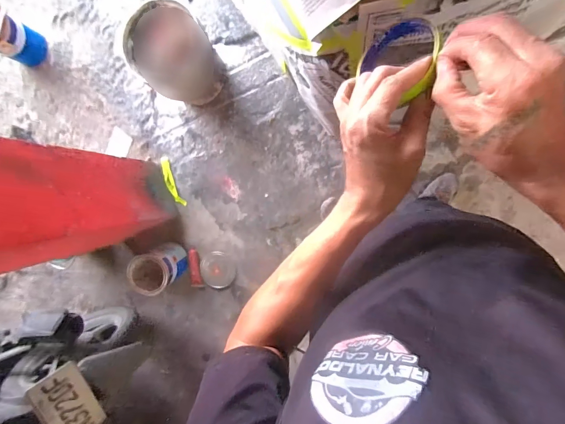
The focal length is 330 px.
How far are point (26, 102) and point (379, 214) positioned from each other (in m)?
1.724

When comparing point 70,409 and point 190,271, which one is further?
point 190,271

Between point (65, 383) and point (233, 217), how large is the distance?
76.9 centimetres

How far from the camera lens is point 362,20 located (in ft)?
1.315

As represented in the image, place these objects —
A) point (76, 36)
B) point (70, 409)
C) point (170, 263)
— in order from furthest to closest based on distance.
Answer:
point (76, 36)
point (170, 263)
point (70, 409)

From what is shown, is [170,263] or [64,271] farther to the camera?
[64,271]

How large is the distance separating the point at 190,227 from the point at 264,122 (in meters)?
0.541

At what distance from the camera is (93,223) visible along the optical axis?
96.1 cm

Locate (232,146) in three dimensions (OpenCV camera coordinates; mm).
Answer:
(-207, -271, 1348)

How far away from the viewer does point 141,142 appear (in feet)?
4.610

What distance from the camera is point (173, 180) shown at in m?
1.394

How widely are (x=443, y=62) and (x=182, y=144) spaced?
49.90 inches

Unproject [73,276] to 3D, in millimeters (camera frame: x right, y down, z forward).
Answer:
(-915, 281, 1431)

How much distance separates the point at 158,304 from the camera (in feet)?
4.663

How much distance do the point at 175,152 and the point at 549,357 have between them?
1.395 m

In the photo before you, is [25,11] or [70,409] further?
[25,11]

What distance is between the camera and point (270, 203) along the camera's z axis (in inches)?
53.27

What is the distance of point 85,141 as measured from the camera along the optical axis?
4.755ft

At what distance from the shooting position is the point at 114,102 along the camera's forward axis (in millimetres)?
1409

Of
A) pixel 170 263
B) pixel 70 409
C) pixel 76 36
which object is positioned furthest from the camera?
pixel 76 36

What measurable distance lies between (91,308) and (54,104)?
91.6 cm

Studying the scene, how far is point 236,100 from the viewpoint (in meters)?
1.364

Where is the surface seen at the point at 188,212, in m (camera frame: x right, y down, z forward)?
(-0.397, 0.001, 1.386)
